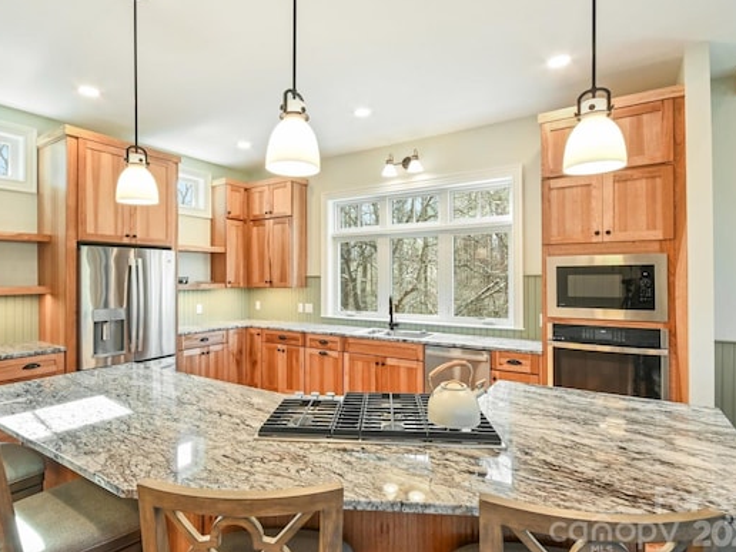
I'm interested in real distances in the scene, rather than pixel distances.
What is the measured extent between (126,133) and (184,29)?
2149 mm

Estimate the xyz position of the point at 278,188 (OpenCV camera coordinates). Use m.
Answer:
(-1.09, -1.06, 5.05)

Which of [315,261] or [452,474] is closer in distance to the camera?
[452,474]

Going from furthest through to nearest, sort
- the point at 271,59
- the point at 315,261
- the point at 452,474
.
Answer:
the point at 315,261 → the point at 271,59 → the point at 452,474

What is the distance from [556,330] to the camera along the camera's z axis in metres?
3.20

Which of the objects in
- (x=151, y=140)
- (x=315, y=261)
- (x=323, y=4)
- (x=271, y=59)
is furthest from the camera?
(x=315, y=261)

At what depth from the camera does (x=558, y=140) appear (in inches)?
126

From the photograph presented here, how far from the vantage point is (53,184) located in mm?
3423

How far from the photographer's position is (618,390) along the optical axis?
2.97 m

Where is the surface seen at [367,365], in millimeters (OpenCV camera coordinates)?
(-18, 862, 4096)

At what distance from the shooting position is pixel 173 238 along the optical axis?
4.09 m

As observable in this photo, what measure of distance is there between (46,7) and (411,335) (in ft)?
11.5

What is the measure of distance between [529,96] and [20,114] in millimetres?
4249

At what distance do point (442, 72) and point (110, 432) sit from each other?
2.89 metres

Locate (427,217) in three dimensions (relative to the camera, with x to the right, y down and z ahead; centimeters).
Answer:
(62, -63, 454)

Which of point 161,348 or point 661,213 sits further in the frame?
point 161,348

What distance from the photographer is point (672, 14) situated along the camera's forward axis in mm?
2380

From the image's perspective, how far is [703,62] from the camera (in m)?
2.69

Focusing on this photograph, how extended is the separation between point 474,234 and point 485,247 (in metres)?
0.18

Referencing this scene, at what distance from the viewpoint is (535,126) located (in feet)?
12.6

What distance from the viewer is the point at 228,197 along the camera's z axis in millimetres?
5079

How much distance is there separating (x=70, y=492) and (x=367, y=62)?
2.79 metres

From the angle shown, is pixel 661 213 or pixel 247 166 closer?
pixel 661 213
